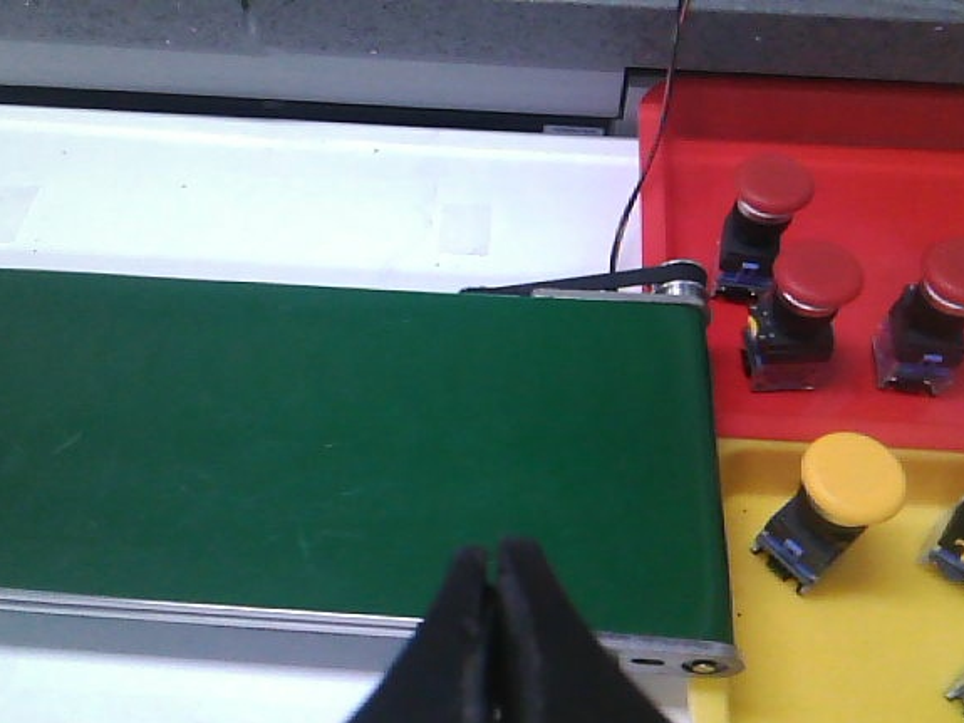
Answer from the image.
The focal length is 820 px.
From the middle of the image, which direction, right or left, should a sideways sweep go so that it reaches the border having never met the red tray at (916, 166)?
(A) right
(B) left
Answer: (B) left
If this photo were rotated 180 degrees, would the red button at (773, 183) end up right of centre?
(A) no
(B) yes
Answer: (A) no
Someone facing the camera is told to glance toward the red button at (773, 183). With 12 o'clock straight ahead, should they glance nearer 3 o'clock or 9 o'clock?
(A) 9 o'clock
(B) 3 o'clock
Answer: (A) 9 o'clock
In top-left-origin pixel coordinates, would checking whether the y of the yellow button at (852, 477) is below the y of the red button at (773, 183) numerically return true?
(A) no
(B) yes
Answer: (A) no
